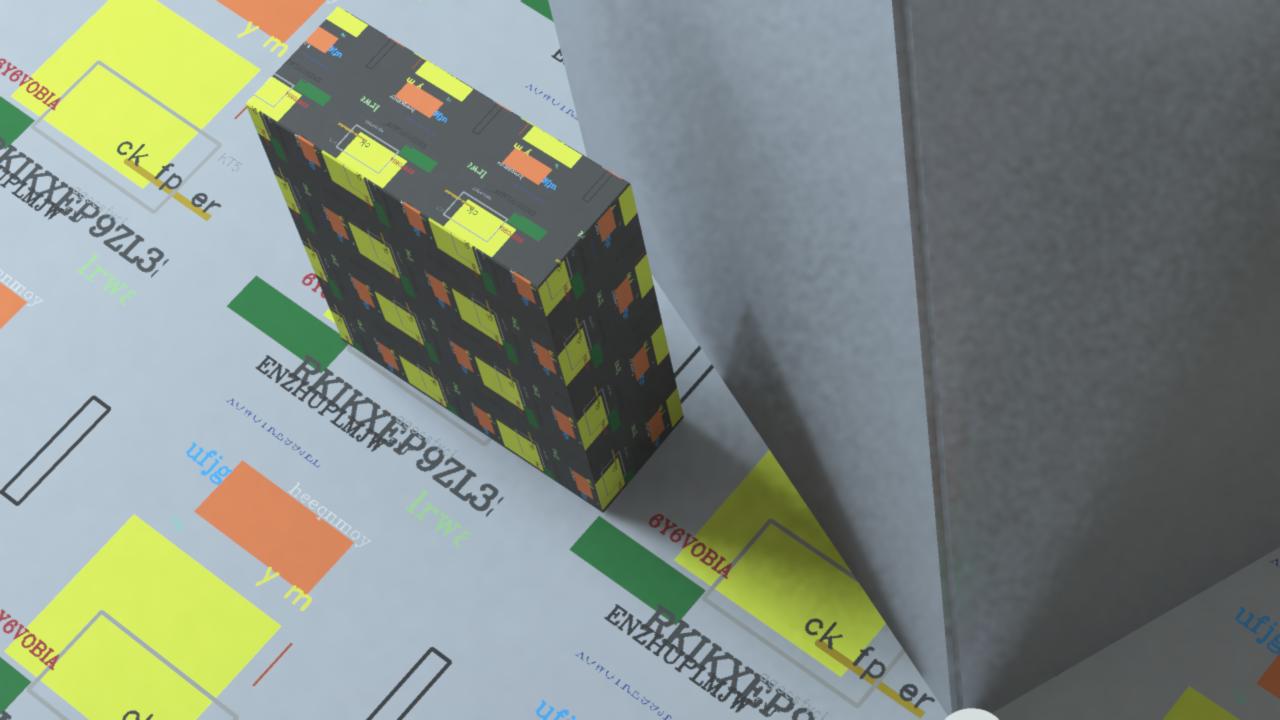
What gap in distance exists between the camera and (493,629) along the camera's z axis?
1511 mm

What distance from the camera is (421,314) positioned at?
148.1 cm

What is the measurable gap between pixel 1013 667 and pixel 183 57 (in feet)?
1.931

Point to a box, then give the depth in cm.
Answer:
[473, 255], 136.7 cm

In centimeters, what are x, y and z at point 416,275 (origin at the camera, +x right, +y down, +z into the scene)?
(-10.3, -3.9, 144.1)

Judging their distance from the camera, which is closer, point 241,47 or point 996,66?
point 996,66

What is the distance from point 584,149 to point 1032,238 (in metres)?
0.557

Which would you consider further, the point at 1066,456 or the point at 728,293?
the point at 728,293

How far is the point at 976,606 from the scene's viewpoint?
135.1 cm

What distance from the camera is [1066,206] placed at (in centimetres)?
111.0

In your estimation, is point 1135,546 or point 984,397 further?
point 1135,546

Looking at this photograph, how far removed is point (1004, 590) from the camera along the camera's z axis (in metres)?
1.353

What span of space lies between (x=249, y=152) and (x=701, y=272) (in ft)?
1.035

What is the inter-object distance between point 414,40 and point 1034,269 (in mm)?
631

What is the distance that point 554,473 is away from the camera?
153.7 centimetres

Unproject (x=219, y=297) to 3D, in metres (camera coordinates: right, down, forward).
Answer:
(-0.219, -0.033, 1.624)

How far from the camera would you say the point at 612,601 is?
4.958ft

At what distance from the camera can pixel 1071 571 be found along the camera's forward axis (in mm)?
1375
